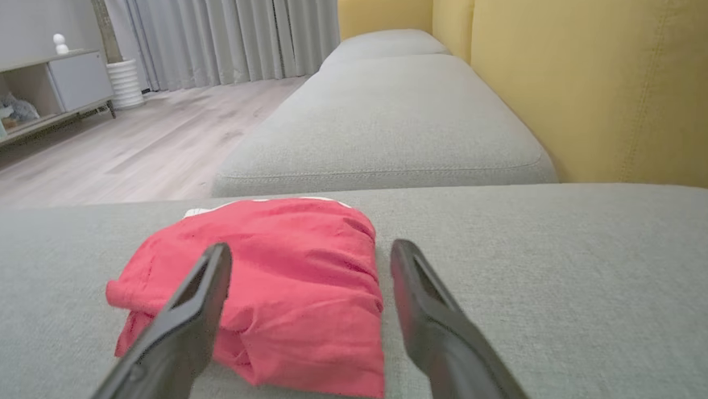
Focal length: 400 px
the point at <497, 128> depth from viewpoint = 0.69 meters
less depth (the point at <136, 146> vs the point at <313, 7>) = the point at <136, 146>
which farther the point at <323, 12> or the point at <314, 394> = the point at <323, 12>
